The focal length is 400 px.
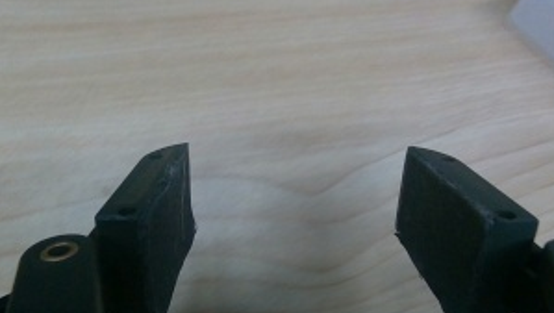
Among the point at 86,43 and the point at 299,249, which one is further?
the point at 86,43

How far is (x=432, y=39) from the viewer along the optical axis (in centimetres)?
17.1

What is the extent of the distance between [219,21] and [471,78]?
104mm

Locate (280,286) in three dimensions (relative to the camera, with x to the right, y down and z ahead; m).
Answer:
(0.001, 0.040, 0.122)

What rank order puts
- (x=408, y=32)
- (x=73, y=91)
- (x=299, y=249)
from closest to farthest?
1. (x=299, y=249)
2. (x=73, y=91)
3. (x=408, y=32)

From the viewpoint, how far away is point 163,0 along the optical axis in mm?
171

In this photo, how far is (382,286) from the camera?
12.4 cm

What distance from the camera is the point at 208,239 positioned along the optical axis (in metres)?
0.127

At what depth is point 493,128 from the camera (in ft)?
0.498

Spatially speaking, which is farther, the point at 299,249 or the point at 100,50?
the point at 100,50

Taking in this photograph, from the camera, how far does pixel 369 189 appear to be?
0.139 meters

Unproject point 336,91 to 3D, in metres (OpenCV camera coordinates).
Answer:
(0.023, -0.025, 0.157)

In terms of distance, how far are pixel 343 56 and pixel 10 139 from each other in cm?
13.0

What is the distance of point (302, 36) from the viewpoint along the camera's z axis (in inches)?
6.63

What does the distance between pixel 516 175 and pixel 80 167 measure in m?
0.152

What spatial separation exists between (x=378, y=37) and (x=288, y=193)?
8.1cm

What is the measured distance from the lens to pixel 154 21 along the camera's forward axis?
16.6cm

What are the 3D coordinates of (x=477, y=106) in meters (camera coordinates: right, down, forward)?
(0.076, -0.019, 0.156)

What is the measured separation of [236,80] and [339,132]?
45mm

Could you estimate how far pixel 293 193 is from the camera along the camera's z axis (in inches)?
5.37

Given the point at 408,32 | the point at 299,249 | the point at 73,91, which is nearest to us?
the point at 299,249

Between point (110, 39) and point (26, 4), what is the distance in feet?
0.145
